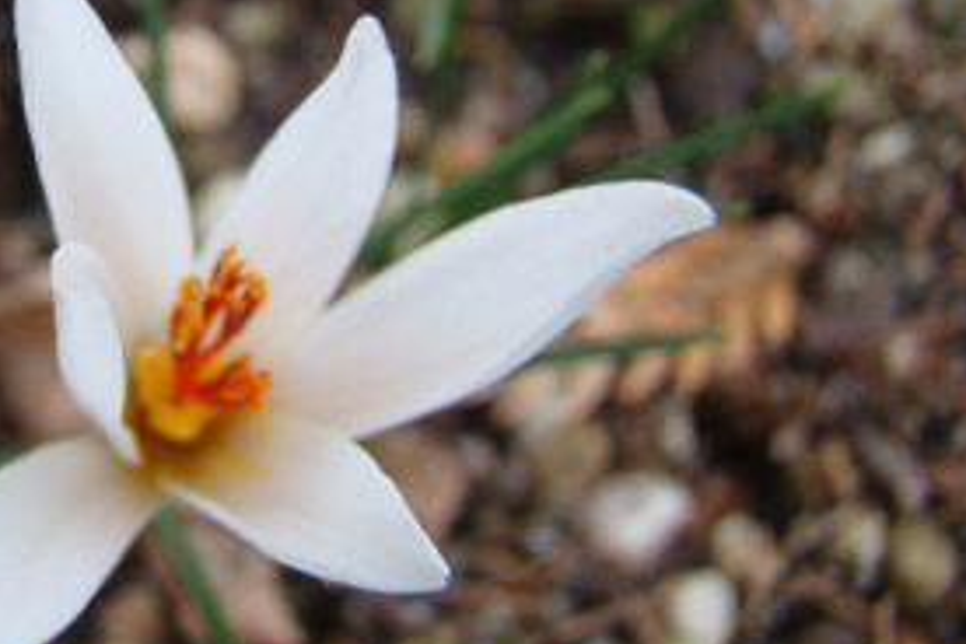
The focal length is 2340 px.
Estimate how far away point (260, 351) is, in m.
0.150
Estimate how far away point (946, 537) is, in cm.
19.2
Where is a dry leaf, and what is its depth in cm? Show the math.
Position in the image: (673, 302)
Edges: (502, 421), (813, 243)
Size in pixels = sqrt((813 - 502)**2 + (421 - 243)**2) = 358 px
Real size ~ 3.0 cm
Distance from the camera = focal length * real size / size in pixels = 2340 * 3.0 / 358 = 19.6 cm
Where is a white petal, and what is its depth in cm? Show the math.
Position in the image: (474, 302)
Edges: (271, 407), (684, 190)
Size in pixels = sqrt((684 - 271)**2 + (407 - 190)**2) = 467 px
Real size ~ 2.8 cm
Distance from the camera = focal length * real size / size in pixels = 2340 * 2.8 / 467 = 14.0 cm
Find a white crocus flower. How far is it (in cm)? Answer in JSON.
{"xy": [239, 348], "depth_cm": 15.1}
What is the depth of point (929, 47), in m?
0.213
